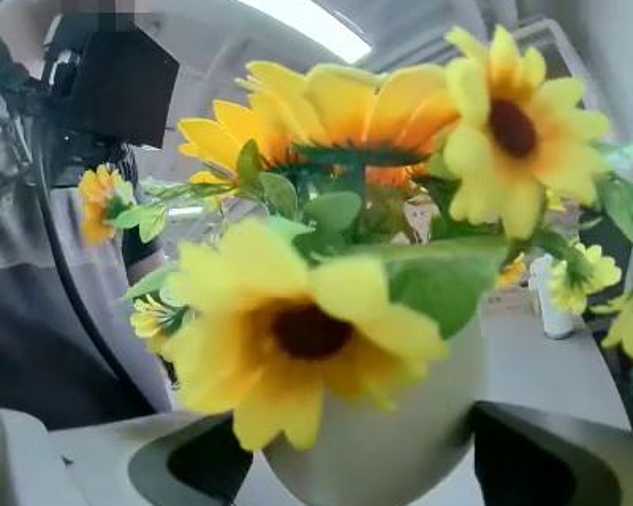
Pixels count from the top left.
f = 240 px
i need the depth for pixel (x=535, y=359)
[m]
about 0.382 meters
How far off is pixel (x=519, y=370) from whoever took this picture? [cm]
about 37.6 centimeters
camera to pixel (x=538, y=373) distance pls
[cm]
about 33.1 centimeters
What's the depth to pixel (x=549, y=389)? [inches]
about 10.8 inches
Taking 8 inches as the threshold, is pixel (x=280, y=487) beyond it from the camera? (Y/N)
Y
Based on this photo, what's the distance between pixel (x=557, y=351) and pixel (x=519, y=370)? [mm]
about 128 millimeters
